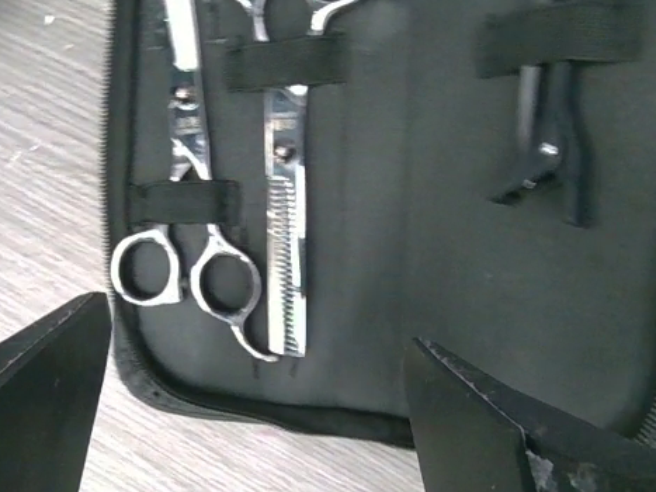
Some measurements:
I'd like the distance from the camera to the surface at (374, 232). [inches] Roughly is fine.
8 inches

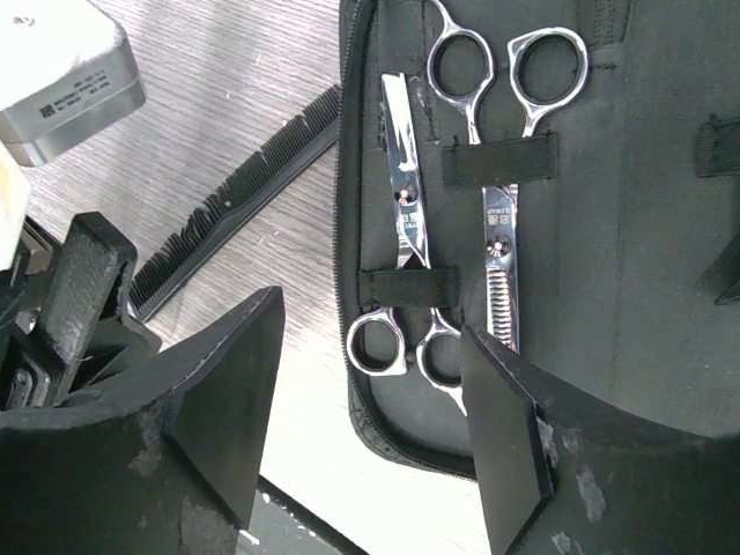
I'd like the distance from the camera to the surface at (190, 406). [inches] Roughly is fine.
3 inches

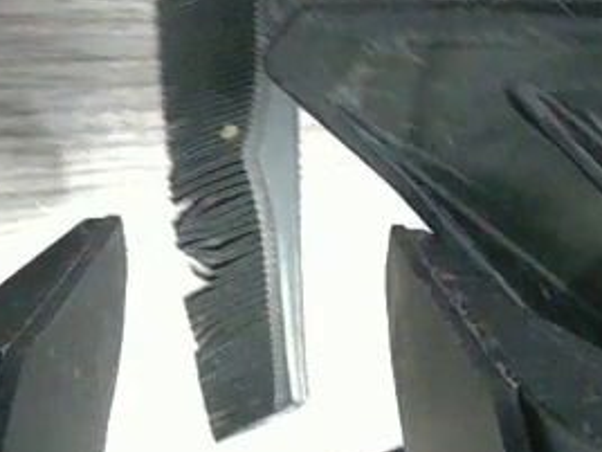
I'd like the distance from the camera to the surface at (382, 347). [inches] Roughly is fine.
10 inches

